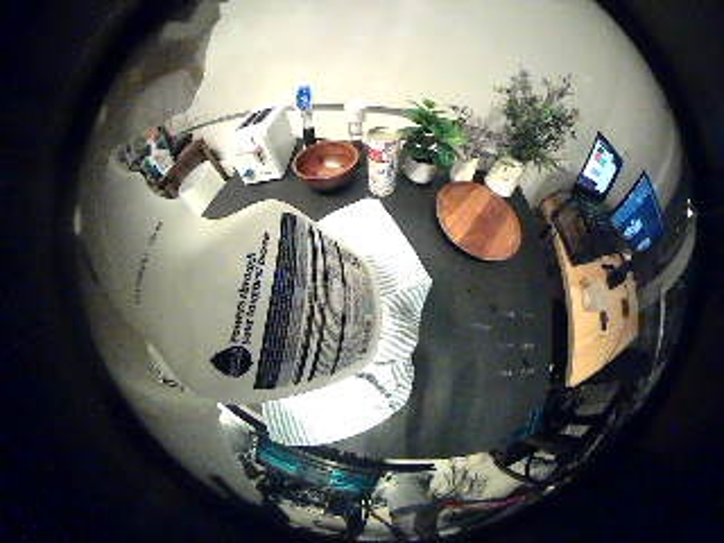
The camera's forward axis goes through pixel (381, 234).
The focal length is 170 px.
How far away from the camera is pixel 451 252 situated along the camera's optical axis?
0.407 metres

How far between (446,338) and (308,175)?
554 millimetres

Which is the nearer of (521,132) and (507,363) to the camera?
(507,363)

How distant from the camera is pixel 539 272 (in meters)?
0.379

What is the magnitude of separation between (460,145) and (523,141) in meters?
0.175

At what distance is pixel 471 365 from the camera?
26.3 cm

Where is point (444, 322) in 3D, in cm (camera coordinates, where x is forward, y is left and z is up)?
(31.5, -12.2, -19.4)

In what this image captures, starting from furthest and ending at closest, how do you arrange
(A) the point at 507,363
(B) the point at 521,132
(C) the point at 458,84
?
(C) the point at 458,84, (B) the point at 521,132, (A) the point at 507,363

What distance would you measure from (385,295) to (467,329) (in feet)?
0.628

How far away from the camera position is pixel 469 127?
38.1cm

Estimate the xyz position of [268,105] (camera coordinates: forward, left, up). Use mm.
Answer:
(579, 555, 584)

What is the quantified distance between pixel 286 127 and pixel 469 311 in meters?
0.812

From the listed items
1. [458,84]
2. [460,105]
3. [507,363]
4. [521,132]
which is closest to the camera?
[507,363]

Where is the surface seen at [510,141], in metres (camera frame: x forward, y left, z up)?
(0.367, -0.342, 0.240)

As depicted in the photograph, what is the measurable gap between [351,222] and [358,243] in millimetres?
57

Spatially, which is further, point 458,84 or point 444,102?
point 444,102

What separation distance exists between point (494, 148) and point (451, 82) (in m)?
0.275

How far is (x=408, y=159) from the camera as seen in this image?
1.551ft

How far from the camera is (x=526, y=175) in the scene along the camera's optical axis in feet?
2.002

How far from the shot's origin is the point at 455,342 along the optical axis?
29.2 cm

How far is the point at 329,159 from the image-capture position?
51.7 cm

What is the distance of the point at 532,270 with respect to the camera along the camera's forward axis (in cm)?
38.2
